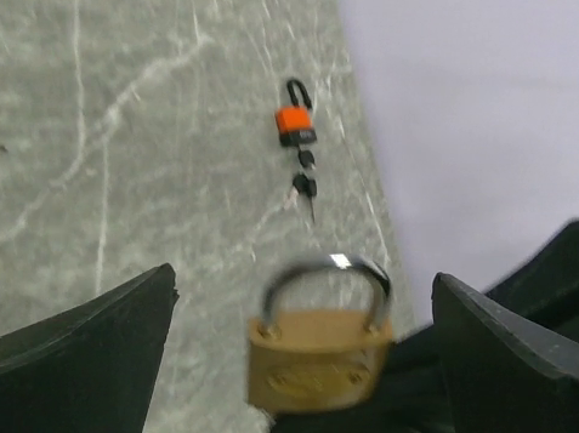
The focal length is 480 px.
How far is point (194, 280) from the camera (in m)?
0.44
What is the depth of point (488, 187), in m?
0.64
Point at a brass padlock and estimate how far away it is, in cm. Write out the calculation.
Location: (319, 353)
Endpoints: (248, 337), (392, 333)
Span in pixels = sqrt((392 - 248)^2 + (337 - 333)^2) = 144 px
Real span ≈ 3.7 cm
Distance from the camera = focal length * real span / span in pixels = 480 * 3.7 / 144 = 12.3 cm
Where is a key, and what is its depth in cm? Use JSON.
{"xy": [304, 181], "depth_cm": 55.7}
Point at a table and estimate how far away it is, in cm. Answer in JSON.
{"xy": [33, 77], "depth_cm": 36.0}
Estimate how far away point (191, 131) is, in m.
0.46
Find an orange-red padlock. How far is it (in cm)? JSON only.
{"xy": [291, 119], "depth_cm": 54.1}
